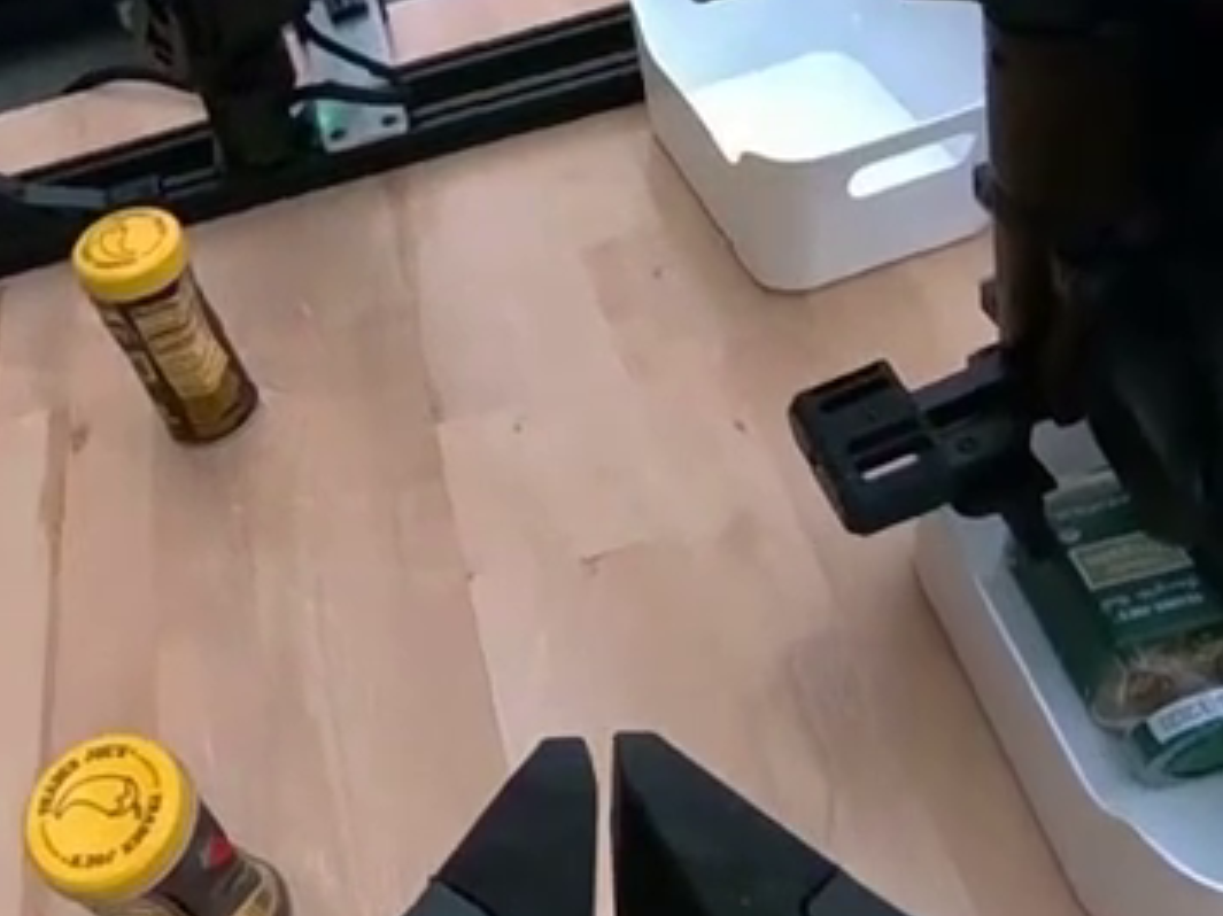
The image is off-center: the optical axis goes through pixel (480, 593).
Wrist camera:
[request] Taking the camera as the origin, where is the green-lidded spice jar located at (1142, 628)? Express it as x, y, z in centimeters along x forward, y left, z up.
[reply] (35.4, -21.1, -1.1)
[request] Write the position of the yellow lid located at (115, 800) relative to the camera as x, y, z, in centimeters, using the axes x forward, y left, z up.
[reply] (32.5, 10.8, -6.0)
